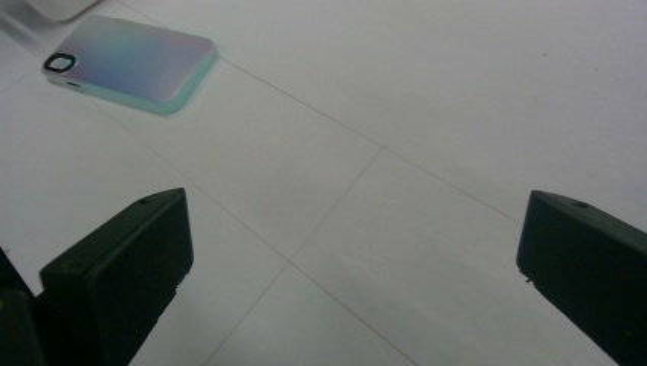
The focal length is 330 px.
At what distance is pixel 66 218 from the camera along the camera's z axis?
0.721 feet

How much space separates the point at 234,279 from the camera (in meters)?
0.19

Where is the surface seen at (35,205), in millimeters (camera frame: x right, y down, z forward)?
(-199, 16, 228)

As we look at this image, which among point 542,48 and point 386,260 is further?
point 542,48

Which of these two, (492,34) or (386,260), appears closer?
(386,260)

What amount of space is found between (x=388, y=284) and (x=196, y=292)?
107mm

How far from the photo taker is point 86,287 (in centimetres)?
5.5

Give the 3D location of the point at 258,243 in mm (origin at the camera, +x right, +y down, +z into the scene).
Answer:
(-38, 36, 196)

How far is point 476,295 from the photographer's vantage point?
16.8 centimetres

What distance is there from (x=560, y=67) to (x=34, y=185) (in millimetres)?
379

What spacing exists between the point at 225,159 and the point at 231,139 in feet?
0.05

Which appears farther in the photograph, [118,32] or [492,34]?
[118,32]

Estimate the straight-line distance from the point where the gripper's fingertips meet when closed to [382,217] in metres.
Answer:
0.09

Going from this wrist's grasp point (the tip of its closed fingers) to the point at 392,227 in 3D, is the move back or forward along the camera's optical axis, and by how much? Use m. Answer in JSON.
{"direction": "forward", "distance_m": 0.077}

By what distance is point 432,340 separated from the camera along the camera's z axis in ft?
0.53

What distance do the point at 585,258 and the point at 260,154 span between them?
0.18 m

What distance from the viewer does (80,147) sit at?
0.25 metres

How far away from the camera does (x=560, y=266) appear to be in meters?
0.08

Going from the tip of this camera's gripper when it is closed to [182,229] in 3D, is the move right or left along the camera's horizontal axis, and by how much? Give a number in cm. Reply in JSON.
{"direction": "left", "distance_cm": 4.5}

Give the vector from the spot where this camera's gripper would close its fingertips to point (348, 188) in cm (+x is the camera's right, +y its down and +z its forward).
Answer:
(0.7, -0.3, 9.2)

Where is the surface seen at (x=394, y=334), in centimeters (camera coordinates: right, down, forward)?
(3.6, 7.6, 16.5)

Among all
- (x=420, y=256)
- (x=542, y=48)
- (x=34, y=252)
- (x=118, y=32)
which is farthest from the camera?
(x=118, y=32)

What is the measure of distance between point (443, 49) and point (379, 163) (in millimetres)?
110

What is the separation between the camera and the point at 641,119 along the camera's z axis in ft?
0.66

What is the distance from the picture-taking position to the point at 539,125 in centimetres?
20.7

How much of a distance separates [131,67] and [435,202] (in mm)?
253

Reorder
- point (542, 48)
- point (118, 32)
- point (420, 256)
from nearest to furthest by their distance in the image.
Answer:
point (420, 256) → point (542, 48) → point (118, 32)
